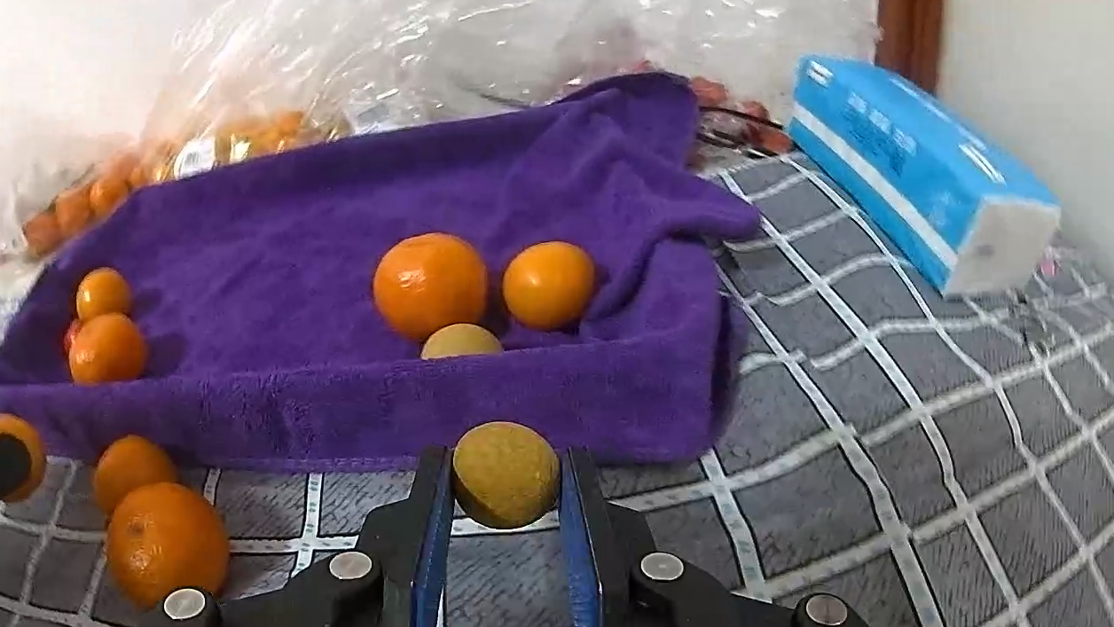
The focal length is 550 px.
(1) If the picture were mirrored horizontally, on which side of the blue tissue pack seen at (966, 214) would the yellow-green round fruit seen at (507, 470) show up, right or left?
Solution: right
(2) If the blue tissue pack seen at (966, 214) is the target, which direction of camera turn would worsen the aim, left or right?
Solution: left
(3) Cropping away the upper part of the picture bit by bit, which of the blue tissue pack seen at (966, 214) or the yellow-green round fruit seen at (507, 470) is the last to remain?
Solution: the yellow-green round fruit
(4) If a level laser beam moves upward across the image from its bottom, which of the blue tissue pack seen at (966, 214) or the yellow-green round fruit seen at (507, 470) does it cross first?
Solution: the yellow-green round fruit
